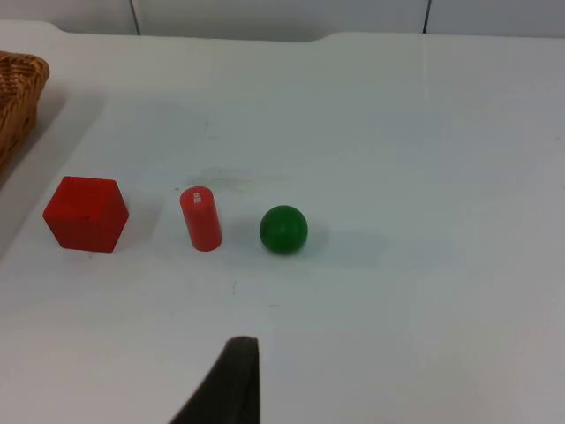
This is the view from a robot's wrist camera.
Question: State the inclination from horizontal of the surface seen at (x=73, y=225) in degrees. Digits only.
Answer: 90

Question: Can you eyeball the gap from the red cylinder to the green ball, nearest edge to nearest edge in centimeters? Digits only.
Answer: 3.7

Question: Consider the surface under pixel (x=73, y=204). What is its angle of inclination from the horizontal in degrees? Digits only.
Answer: 2

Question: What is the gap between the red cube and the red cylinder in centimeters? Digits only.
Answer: 6.8

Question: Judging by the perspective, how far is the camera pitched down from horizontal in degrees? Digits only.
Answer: 48

